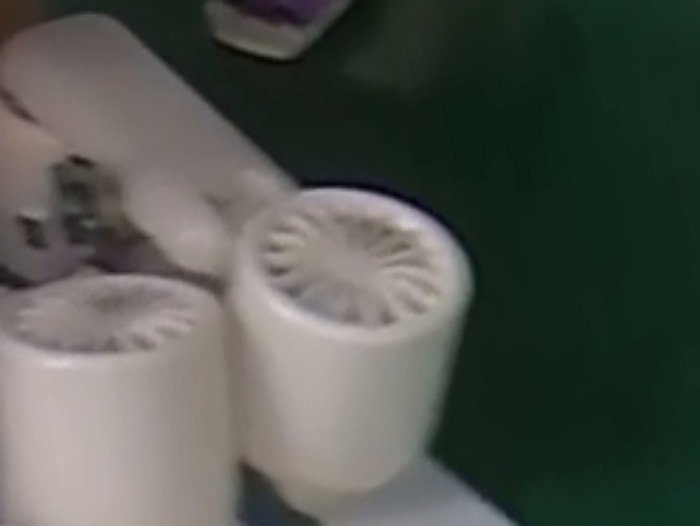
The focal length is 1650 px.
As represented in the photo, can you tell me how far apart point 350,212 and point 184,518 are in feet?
0.274

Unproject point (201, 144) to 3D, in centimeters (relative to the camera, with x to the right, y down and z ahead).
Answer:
(-4.0, -3.2, 44.7)

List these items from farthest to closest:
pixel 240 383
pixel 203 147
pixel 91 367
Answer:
pixel 203 147 → pixel 240 383 → pixel 91 367

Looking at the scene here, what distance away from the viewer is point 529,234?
1243 mm

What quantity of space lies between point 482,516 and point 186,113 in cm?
13.5

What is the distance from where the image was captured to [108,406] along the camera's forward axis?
1.185 feet

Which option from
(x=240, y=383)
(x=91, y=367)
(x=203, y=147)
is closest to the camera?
(x=91, y=367)

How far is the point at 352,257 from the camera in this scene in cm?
39.5

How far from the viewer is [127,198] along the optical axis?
1.392ft

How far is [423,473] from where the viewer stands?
0.427 m

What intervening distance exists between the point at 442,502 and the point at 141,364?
10.2 cm

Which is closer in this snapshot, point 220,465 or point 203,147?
point 220,465

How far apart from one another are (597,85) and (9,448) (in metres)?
0.833

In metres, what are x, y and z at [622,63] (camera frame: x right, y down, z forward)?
(0.183, -0.134, 1.124)

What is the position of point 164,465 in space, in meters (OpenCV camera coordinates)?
(-0.042, 0.045, 0.370)

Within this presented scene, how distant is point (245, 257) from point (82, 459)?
0.213 ft

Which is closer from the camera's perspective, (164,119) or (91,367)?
(91,367)

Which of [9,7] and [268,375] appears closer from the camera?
[268,375]

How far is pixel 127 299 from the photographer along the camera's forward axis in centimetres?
39.2

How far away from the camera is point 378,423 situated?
0.402 metres

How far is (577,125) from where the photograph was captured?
1.175 m

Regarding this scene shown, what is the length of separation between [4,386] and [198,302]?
50mm

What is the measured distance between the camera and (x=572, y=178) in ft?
3.952
